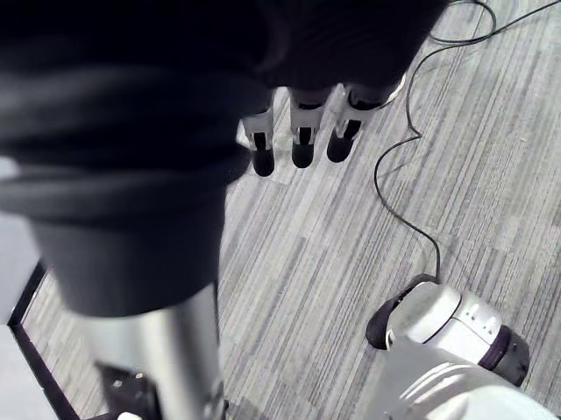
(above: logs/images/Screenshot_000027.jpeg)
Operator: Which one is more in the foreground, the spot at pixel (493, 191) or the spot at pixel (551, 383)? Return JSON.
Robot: {"estimate": "spot at pixel (551, 383)"}
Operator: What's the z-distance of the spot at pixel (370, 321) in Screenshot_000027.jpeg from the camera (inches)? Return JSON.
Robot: {"estimate_in": 24.2}
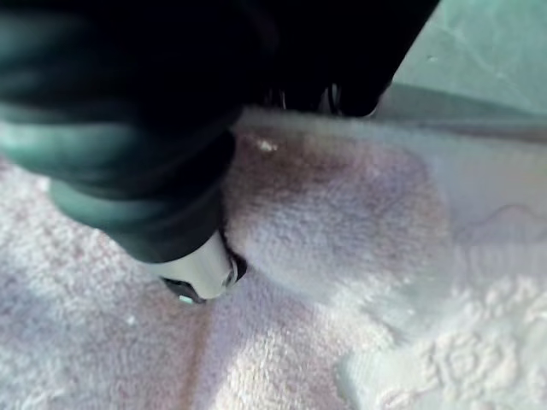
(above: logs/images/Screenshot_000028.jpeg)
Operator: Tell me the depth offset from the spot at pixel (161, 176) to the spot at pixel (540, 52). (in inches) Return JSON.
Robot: {"estimate_in": 2.6}
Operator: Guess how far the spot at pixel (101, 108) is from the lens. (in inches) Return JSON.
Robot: {"estimate_in": 1.8}
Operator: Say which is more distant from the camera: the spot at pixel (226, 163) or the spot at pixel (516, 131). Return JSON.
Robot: {"estimate": "spot at pixel (516, 131)"}
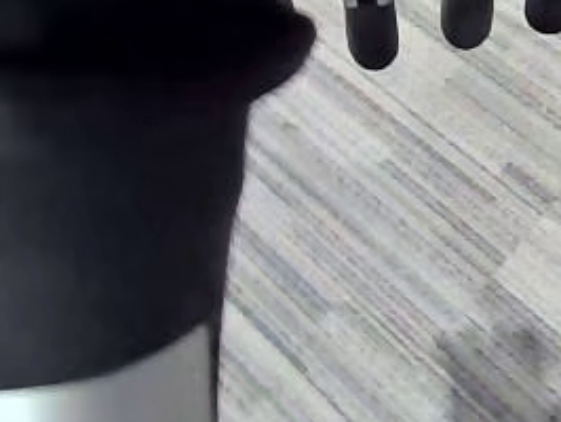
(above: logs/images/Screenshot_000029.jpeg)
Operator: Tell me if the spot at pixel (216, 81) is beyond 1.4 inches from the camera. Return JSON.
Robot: {"estimate": true}
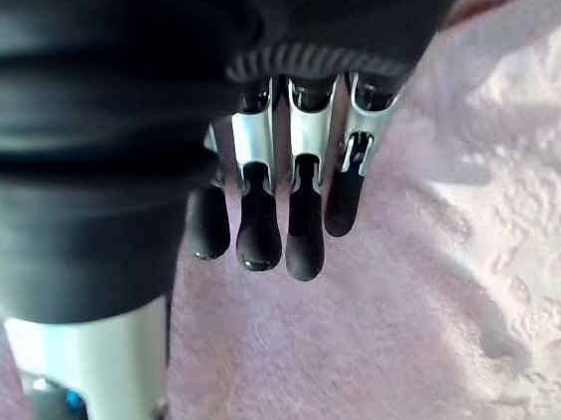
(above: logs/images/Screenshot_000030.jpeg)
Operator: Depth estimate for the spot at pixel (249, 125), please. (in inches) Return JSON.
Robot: {"estimate_in": 4.6}
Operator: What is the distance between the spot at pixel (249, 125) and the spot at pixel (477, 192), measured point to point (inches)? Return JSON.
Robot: {"estimate_in": 4.7}
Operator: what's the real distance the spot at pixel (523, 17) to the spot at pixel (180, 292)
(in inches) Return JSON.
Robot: {"estimate_in": 7.8}
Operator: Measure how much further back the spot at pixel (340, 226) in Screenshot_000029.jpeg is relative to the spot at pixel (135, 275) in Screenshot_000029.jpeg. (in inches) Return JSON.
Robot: {"estimate_in": 22.4}
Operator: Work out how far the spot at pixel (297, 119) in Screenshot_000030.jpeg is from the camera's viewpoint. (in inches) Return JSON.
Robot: {"estimate_in": 4.9}
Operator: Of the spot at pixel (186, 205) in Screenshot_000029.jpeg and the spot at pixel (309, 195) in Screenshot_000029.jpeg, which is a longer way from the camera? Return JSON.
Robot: {"estimate": "spot at pixel (309, 195) in Screenshot_000029.jpeg"}
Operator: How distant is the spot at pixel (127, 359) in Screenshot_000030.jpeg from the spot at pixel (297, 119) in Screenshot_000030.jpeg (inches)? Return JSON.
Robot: {"estimate_in": 4.0}
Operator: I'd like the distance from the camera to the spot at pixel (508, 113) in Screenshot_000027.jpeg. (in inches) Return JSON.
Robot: {"estimate_in": 23.4}
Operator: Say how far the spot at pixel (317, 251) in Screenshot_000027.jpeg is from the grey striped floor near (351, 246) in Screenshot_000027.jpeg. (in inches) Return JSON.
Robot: {"estimate_in": 3.5}
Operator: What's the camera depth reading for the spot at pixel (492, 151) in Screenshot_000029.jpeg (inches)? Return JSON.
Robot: {"estimate_in": 24.1}
